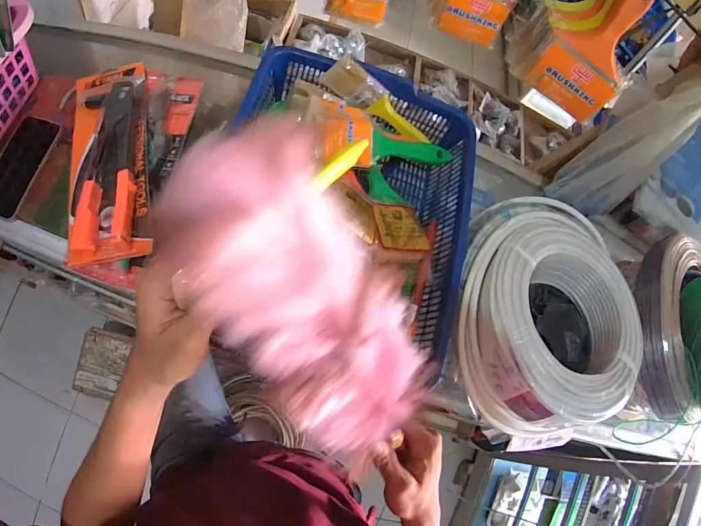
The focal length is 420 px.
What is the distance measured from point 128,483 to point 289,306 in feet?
0.73

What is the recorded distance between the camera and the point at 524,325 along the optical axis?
38.8 centimetres

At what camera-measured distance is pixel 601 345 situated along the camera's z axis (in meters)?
0.45

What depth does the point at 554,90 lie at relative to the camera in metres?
0.39

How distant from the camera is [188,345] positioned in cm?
22.8

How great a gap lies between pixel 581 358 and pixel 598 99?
0.947 ft

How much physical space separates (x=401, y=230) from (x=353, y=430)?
0.25m

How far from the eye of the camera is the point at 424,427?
0.35 meters

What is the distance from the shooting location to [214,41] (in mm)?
682

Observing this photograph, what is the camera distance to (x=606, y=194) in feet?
1.74

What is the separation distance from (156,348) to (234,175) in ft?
0.40

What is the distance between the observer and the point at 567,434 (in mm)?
521

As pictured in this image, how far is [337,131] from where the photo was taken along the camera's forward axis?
16.77 inches

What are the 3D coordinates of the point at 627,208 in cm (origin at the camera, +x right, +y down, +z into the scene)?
(50.1, -9.0, 62.3)

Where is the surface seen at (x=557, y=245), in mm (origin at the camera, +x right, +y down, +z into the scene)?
(245, -19, 449)

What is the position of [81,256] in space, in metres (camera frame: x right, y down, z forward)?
(-0.271, -0.007, 0.365)
